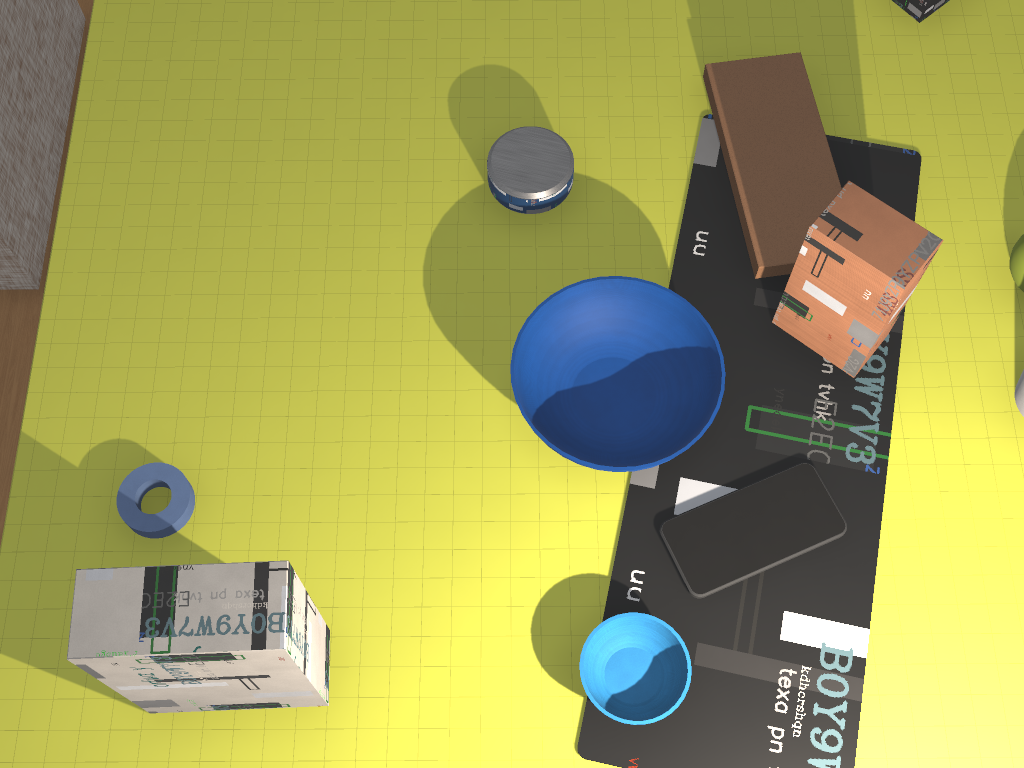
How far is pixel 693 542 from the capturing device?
42.81 inches

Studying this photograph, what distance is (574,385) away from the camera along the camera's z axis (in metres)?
1.15

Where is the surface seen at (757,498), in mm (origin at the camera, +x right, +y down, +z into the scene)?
(215, 100, 1103)

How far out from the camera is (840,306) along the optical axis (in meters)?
1.08

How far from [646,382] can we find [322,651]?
37.8 cm

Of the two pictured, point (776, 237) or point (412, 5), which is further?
point (412, 5)

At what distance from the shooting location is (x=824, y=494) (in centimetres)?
110.4

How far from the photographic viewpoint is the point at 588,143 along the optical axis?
1.27m

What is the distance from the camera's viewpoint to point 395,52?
132.2cm

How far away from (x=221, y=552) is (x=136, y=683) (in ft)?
0.61

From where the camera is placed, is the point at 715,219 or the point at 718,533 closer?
the point at 718,533

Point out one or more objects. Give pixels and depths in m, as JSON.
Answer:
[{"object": "phone", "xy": [752, 529], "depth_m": 1.092}, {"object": "box", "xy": [772, 154], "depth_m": 1.236}]

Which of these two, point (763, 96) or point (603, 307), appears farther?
point (763, 96)

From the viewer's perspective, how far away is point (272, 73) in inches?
51.66

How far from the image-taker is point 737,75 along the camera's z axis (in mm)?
1276

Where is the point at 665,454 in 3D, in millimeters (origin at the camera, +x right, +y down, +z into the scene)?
(134, 61, 1095)

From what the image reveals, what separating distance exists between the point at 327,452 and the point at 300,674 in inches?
10.25

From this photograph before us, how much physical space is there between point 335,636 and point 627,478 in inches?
11.41
